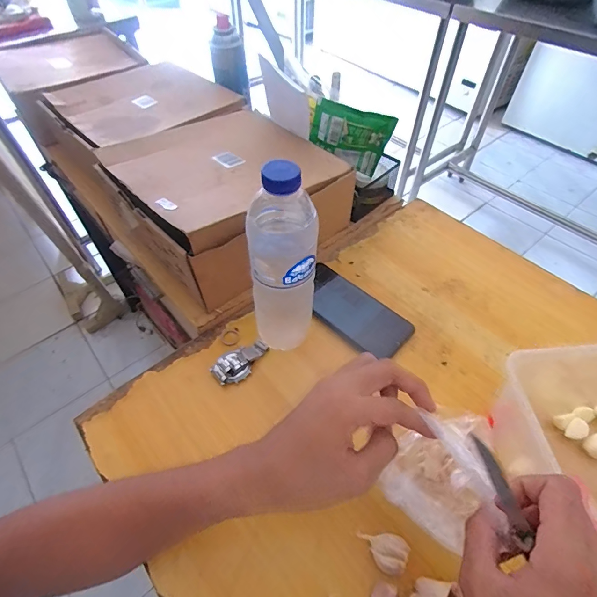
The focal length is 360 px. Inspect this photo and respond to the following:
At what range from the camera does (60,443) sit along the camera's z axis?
1.066 m

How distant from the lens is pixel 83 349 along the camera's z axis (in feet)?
4.223

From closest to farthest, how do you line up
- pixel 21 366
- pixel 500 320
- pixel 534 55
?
1. pixel 500 320
2. pixel 21 366
3. pixel 534 55

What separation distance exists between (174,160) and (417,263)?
0.368m

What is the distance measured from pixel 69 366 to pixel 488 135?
2393mm

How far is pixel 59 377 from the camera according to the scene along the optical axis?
1212mm

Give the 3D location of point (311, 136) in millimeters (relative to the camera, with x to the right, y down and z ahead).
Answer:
(19, -238, 535)

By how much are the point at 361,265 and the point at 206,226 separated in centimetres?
24.1

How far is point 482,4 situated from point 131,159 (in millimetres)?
1406

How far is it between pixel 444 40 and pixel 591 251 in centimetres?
107.3

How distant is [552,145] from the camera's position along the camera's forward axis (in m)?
2.078

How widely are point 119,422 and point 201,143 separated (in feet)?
1.278

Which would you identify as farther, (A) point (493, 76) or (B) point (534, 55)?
(B) point (534, 55)

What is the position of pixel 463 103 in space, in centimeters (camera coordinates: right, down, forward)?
(102.3, -121.1, 225.8)

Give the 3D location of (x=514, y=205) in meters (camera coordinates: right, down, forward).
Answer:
(1.046, -0.451, 1.761)

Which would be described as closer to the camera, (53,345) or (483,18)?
(483,18)

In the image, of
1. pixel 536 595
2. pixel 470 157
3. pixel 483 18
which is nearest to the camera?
pixel 536 595

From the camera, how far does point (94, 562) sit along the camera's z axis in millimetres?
286

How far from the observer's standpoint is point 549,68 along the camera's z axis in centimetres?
190.8

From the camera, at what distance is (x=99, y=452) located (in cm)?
36.5

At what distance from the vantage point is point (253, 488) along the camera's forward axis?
0.251 m

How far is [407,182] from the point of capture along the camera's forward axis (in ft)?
5.272

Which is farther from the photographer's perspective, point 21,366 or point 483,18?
point 21,366
